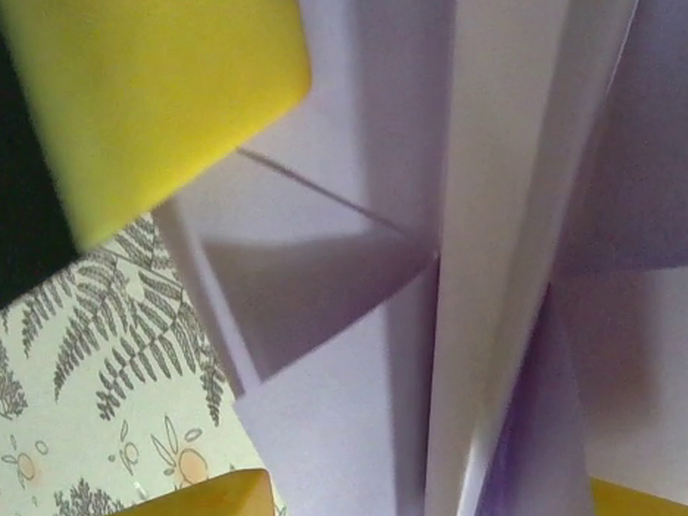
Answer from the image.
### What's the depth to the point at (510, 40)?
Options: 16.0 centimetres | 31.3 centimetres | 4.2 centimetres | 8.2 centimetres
8.2 centimetres

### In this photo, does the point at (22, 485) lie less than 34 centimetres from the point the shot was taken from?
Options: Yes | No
Yes

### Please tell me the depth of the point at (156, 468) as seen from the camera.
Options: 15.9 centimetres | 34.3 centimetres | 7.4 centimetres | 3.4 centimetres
15.9 centimetres

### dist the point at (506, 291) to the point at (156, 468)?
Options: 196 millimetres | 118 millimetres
118 millimetres

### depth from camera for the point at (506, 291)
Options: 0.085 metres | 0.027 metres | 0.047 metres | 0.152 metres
0.085 metres

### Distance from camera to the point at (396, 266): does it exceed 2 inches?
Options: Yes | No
Yes

